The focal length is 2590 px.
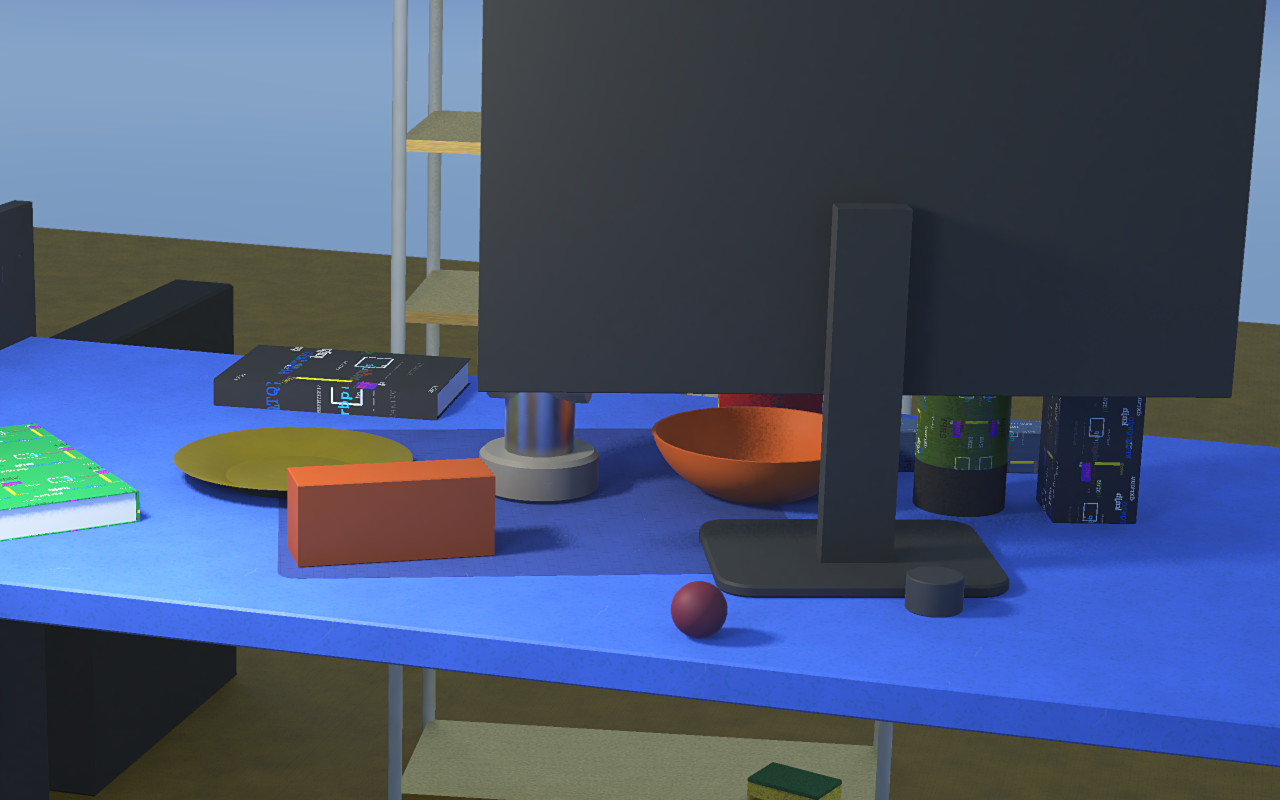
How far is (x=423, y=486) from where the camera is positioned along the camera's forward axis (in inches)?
76.62

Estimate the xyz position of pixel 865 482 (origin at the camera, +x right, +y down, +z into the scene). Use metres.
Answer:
(0.169, 0.062, 1.939)

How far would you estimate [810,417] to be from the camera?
7.318 ft

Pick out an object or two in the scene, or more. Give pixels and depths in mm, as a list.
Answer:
- ball (699, 609): 1788 mm
- bowl (746, 443): 2234 mm

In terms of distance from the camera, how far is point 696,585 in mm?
1798

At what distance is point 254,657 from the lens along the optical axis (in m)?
3.888

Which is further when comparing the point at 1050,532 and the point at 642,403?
the point at 642,403

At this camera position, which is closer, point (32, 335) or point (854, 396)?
point (854, 396)

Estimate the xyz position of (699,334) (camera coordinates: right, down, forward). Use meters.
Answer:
(0.044, -0.049, 1.927)

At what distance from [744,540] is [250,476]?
0.434 m

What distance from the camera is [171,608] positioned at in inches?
73.05

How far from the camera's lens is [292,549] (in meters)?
1.957

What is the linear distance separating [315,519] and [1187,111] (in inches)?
28.08

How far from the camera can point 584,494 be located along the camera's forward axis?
2127 millimetres

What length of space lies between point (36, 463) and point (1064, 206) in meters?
0.844

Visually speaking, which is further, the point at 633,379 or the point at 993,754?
the point at 993,754

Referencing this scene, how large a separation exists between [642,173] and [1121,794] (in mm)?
1842

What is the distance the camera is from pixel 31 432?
86.12 inches
